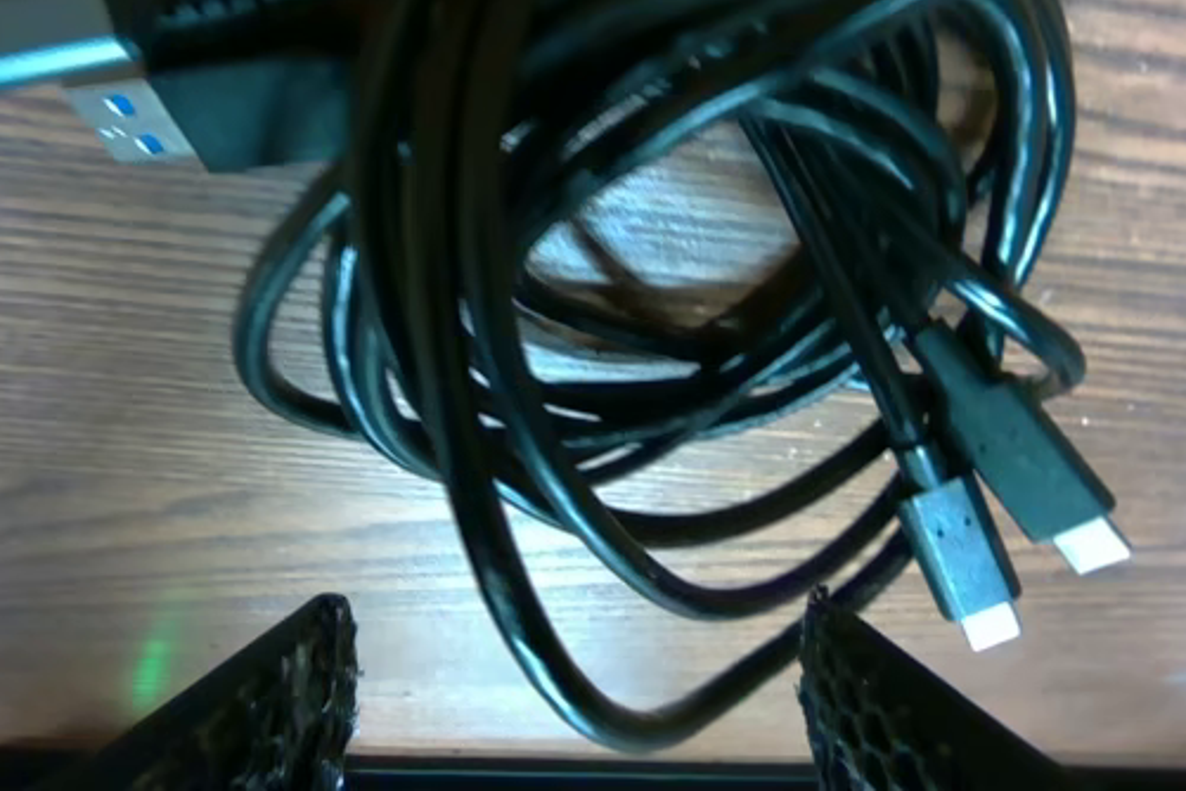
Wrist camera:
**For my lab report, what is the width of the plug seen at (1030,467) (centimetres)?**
about 1.2 centimetres

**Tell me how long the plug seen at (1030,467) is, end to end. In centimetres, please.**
about 4.1 centimetres

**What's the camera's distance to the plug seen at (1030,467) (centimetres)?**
about 10.5 centimetres

